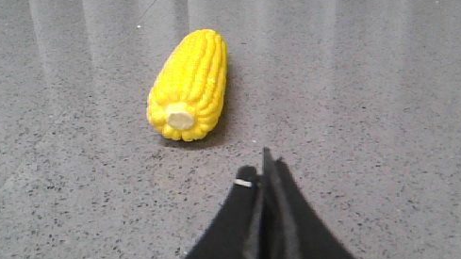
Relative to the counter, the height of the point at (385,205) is 0 mm.
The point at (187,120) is 24 mm above the counter.
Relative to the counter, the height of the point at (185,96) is 37 mm.
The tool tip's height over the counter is 96 mm.
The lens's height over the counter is 170 mm.
